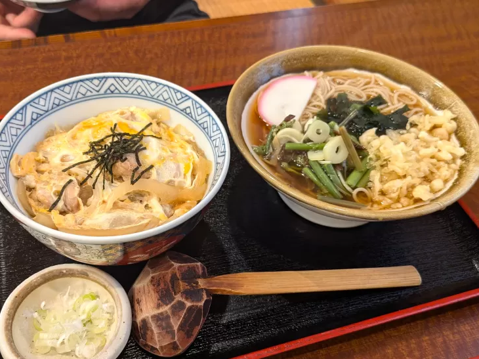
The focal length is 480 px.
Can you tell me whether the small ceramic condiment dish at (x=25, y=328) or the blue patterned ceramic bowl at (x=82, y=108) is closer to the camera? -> small ceramic condiment dish
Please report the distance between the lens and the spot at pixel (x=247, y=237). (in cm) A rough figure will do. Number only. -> 37
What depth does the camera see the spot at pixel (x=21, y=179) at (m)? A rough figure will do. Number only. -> 0.32
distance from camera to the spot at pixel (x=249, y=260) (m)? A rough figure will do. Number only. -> 0.35
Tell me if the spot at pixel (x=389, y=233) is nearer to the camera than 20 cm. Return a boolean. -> false
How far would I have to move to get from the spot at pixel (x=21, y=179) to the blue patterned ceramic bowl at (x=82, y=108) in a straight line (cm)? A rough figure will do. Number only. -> 7
